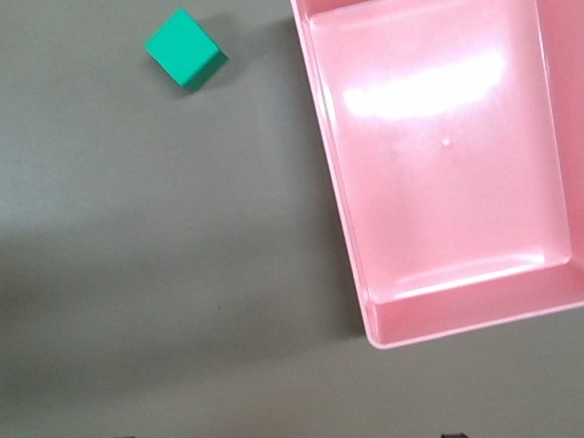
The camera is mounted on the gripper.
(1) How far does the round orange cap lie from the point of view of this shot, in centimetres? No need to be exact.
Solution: I can't see the round orange cap here.
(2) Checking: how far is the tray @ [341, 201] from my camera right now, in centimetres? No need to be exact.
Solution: 45 centimetres
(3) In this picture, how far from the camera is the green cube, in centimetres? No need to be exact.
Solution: 48 centimetres
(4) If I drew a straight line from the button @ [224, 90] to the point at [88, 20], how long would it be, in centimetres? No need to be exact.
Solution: No button in view, so I can't say.
